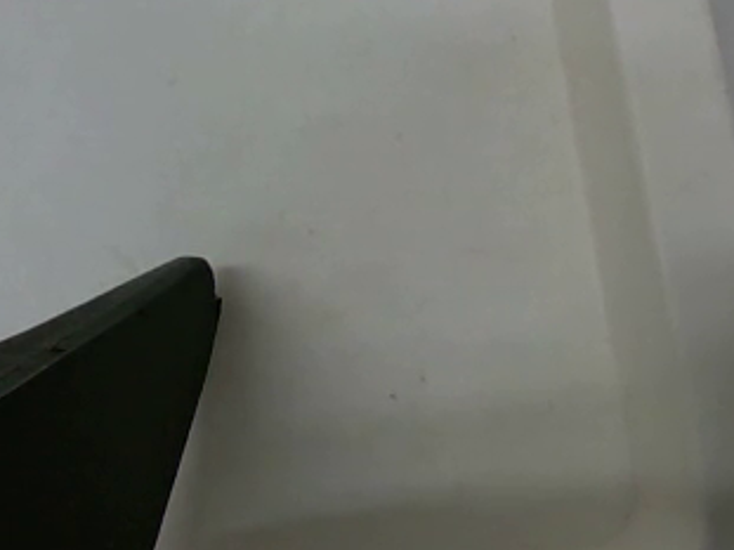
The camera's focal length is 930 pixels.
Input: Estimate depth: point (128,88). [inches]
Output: around 6.5 inches
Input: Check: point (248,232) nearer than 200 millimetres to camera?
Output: yes
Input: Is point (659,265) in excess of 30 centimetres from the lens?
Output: no
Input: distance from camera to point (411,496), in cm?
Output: around 15.2 centimetres
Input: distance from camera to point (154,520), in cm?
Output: around 14.0 centimetres
